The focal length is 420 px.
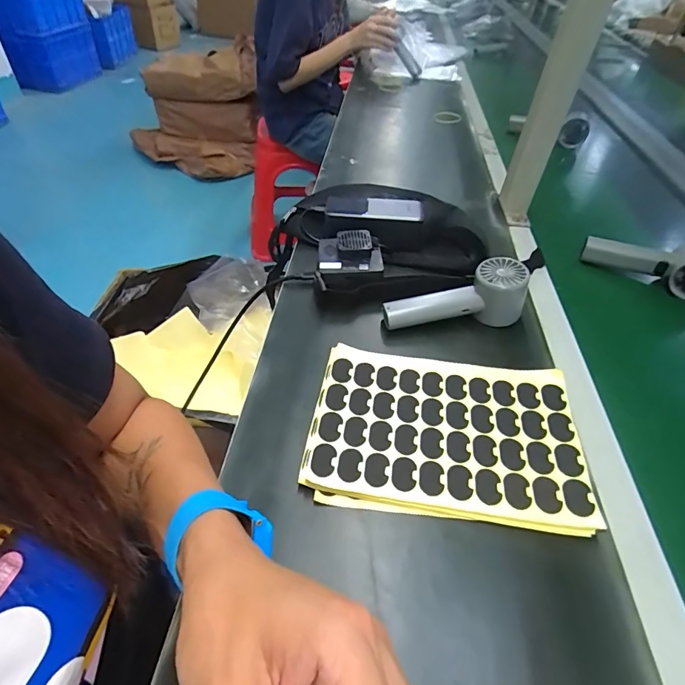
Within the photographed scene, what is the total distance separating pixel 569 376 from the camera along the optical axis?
0.418 metres

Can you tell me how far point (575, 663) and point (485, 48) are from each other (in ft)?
6.081

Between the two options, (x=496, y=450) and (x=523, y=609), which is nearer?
(x=523, y=609)

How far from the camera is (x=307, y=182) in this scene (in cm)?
198.5

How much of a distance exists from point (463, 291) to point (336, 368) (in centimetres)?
17.4

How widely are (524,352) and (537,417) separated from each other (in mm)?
80

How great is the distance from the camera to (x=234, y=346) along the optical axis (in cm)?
84.9

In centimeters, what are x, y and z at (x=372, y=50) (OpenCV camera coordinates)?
(9.1, -89.1, 128.6)

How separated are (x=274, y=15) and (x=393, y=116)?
1.859 feet

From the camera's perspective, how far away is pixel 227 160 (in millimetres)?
2329

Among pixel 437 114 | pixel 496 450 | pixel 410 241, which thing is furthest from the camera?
pixel 437 114

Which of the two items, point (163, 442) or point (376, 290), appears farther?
point (376, 290)

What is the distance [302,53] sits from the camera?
1312mm

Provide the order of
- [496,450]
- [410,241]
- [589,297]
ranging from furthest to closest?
1. [589,297]
2. [410,241]
3. [496,450]

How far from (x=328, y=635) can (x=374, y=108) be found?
1129 millimetres

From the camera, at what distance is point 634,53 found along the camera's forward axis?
6.089 feet

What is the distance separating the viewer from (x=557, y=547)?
0.307 meters

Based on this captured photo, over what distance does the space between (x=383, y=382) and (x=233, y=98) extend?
2.093 metres

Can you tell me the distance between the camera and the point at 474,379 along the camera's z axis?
1.336ft

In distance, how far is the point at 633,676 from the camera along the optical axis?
0.244m

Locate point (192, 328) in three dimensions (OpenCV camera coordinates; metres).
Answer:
(-0.328, -0.030, 0.922)

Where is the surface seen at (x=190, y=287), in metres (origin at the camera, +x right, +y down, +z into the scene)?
(-0.309, -0.112, 0.856)

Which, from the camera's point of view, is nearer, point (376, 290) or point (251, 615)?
point (251, 615)
